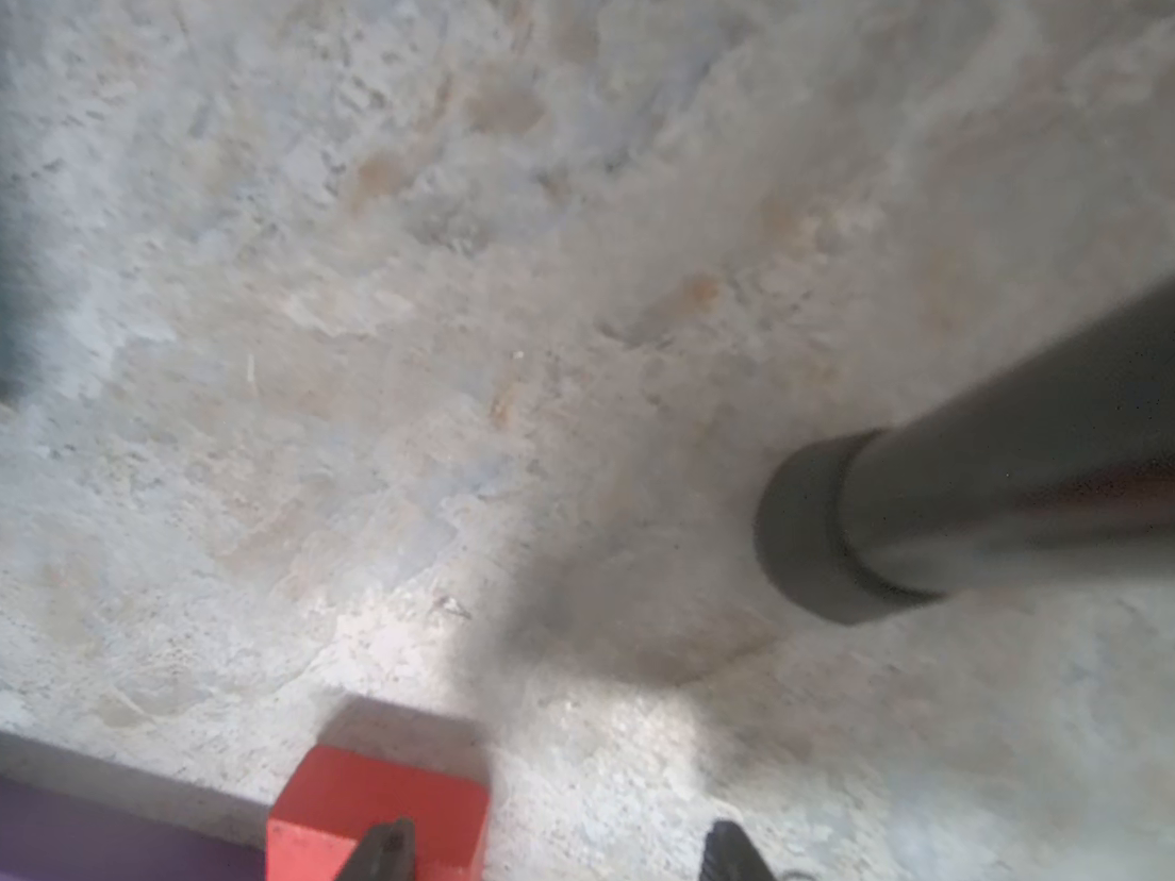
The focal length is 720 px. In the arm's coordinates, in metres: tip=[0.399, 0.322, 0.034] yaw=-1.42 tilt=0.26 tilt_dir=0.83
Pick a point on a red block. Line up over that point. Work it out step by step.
Red block: pixel (343, 791)
Spot straight below the gripper: (575, 761)
Offset right in the picture ≈ -0.034 m
Offset up in the picture ≈ -0.002 m
Picture right, in the arm's axes = (cos(yaw), sin(yaw)) = (cos(-1.42), sin(-1.42)) = (0.150, -0.989)
Picture up, in the arm's axes = (-sin(yaw), cos(yaw)) = (0.989, 0.150)
Move = offset right × picture right + offset up × picture up = -0.034 × (0.150, -0.989) + (-0.002) × (0.989, 0.150) = (-0.007, 0.033) m
Goal = tip + move = (0.399, 0.322) + (-0.007, 0.033) = (0.392, 0.355) m
Distance to move = √((-0.007)² + 0.033²) = 0.034 m
Already lined up (within 0.02 m)? 0.034 ≥ 0.02, so no
